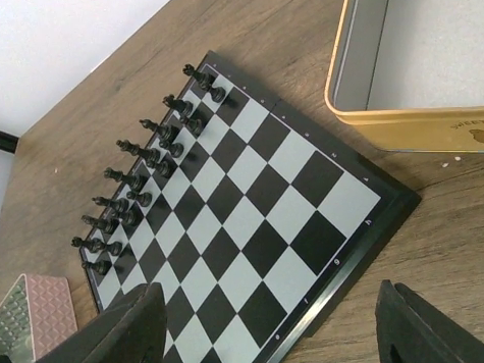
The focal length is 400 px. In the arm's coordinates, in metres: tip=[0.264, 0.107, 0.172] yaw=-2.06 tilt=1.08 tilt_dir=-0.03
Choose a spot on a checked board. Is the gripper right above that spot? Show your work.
Checked board: at (269, 217)
Spot straight below the gripper: (466, 339)
Offset right in the image ≈ -0.115 m
Offset up in the image ≈ 0.086 m
Image right, in the arm's axes = (cos(yaw), sin(yaw)) = (cos(-2.06), sin(-2.06)) = (-0.470, -0.883)
Image up, in the arm's axes = (-sin(yaw), cos(yaw)) = (0.883, -0.470)
Move = offset right × image right + offset up × image up = -0.115 × (-0.470, -0.883) + 0.086 × (0.883, -0.470) = (0.130, 0.061) m
Goal = tip + move = (0.264, 0.107) + (0.130, 0.061) = (0.394, 0.168) m
Distance to move = √(0.130² + 0.061²) = 0.144 m
Lined up (within 0.02 m)? 0.144 ≥ 0.02, so no
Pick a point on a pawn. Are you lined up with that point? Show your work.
Pawn: at (142, 199)
Spot straight below the gripper: (466, 339)
Offset right in the image ≈ -0.275 m
Offset up in the image ≈ 0.138 m
Image right, in the arm's axes = (cos(yaw), sin(yaw)) = (cos(-2.06), sin(-2.06)) = (-0.470, -0.883)
Image up, in the arm's axes = (-sin(yaw), cos(yaw)) = (0.883, -0.470)
Move = offset right × image right + offset up × image up = -0.275 × (-0.470, -0.883) + 0.138 × (0.883, -0.470) = (0.251, 0.178) m
Goal = tip + move = (0.264, 0.107) + (0.251, 0.178) = (0.515, 0.285) m
Distance to move = √(0.251² + 0.178²) = 0.308 m
Lined up (within 0.02 m)? 0.308 ≥ 0.02, so no
